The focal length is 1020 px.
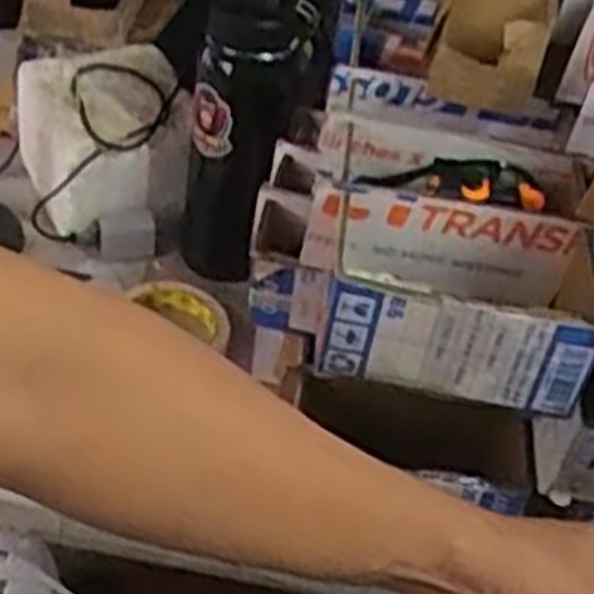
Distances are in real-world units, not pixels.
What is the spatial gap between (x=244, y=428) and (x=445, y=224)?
0.246 metres

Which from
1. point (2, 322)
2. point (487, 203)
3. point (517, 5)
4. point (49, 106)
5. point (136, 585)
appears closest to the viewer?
point (2, 322)

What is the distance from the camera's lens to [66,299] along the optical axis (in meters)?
0.394

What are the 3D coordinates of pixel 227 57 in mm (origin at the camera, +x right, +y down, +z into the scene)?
(-53, -183, 765)

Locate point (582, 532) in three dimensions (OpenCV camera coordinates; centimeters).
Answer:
(14.2, 11.6, 52.4)

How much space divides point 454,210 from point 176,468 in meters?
0.271

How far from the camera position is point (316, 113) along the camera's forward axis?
2.716ft

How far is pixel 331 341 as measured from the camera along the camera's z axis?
586 millimetres

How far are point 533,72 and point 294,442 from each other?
0.326m

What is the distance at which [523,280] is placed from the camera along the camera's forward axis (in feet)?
2.127

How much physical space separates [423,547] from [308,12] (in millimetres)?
421

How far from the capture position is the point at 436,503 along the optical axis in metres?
0.496

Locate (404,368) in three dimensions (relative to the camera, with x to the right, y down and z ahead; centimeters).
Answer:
(6.1, 4.1, 59.3)

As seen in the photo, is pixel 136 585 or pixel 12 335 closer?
pixel 12 335

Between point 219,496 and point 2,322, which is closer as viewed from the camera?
point 2,322

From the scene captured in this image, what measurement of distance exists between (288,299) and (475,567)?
0.888ft

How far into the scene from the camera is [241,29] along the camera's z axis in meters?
0.754

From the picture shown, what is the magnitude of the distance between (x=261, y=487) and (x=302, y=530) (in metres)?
0.031

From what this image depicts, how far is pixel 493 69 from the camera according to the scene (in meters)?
0.666

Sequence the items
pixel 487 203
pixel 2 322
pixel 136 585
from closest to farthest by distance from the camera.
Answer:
pixel 2 322 < pixel 487 203 < pixel 136 585

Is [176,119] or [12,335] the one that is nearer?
[12,335]

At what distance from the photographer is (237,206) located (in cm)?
84.8

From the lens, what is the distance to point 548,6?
65.4 centimetres
